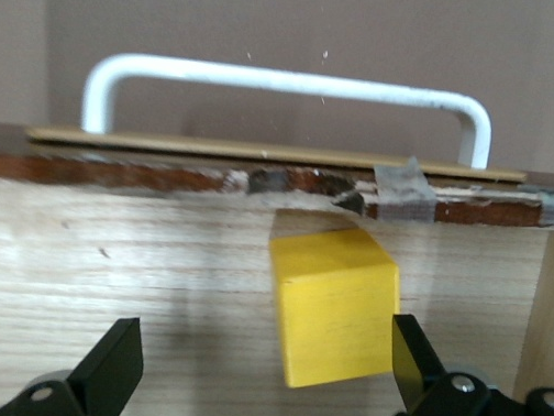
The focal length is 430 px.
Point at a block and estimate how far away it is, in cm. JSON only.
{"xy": [335, 280], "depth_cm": 16.3}
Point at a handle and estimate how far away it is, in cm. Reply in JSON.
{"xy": [119, 67], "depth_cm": 15.7}
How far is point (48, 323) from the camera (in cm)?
20.1
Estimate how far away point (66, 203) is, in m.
0.193
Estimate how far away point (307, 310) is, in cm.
16.3
